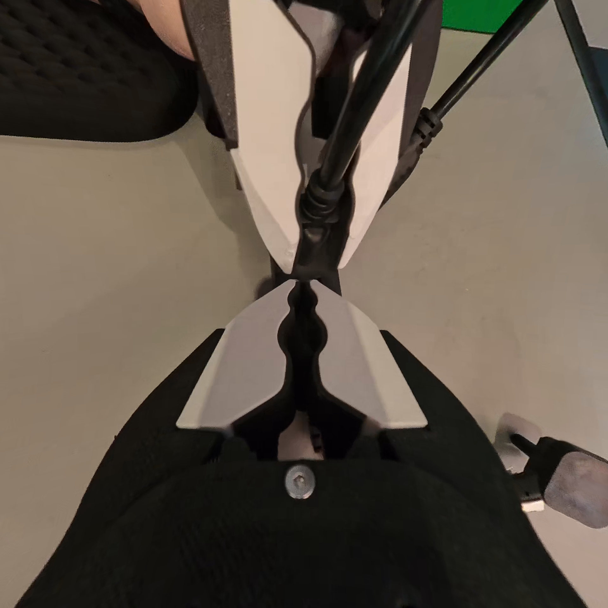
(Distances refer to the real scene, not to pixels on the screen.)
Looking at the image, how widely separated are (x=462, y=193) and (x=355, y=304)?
134mm

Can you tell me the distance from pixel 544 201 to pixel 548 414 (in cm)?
17.5

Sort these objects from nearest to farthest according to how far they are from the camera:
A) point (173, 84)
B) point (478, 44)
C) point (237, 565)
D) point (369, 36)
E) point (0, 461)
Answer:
point (237, 565)
point (369, 36)
point (0, 461)
point (173, 84)
point (478, 44)

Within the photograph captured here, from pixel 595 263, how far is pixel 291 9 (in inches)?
11.28

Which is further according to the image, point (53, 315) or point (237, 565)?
point (53, 315)

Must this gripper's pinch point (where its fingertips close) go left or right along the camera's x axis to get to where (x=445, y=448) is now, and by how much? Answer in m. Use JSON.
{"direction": "right", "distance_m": 0.034}

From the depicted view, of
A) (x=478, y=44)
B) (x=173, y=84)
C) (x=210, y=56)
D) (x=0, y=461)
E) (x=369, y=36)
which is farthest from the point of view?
(x=478, y=44)

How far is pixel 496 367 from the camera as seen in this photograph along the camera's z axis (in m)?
0.181

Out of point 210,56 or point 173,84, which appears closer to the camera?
point 210,56

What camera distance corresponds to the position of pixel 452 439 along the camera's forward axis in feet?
0.201

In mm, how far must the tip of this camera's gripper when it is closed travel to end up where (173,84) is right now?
166

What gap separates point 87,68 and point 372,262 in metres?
0.220

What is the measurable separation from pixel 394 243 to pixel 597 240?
0.188 m

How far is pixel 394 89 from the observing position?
103mm

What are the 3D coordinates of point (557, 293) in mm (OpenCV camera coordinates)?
(201, -9, 202)

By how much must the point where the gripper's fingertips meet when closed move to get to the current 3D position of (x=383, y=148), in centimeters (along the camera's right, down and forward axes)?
(3.5, -6.1, -3.5)

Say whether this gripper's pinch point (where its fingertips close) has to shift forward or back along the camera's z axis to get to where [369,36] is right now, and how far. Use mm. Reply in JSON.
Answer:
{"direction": "back", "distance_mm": 46}

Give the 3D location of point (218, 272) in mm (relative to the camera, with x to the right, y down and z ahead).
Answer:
(-55, -20, 164)

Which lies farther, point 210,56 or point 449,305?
point 449,305

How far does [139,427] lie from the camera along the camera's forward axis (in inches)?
2.51

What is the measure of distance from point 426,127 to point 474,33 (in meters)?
0.219

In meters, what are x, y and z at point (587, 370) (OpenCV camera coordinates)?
(0.213, 0.050, 0.191)

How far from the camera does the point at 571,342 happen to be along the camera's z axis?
194 mm

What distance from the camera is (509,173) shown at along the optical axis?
220 millimetres

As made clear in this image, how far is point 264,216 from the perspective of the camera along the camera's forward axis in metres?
0.105

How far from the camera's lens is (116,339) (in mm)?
147

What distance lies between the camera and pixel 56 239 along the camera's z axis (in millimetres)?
153
